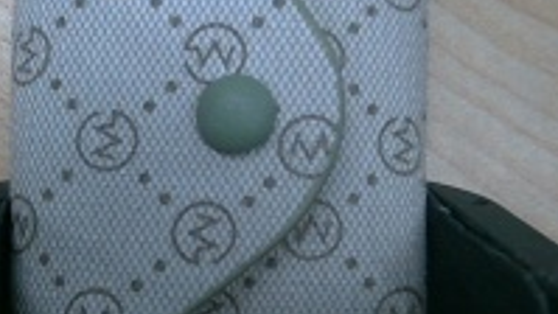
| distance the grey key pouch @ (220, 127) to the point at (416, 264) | 3.1 cm |
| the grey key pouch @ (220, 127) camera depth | 6.8 cm |
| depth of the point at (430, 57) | 11.5 cm |
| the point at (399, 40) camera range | 8.0 cm |
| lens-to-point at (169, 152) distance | 7.0 cm |
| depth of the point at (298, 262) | 7.6 cm |
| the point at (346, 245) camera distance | 7.7 cm |
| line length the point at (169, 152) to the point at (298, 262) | 2.1 cm |
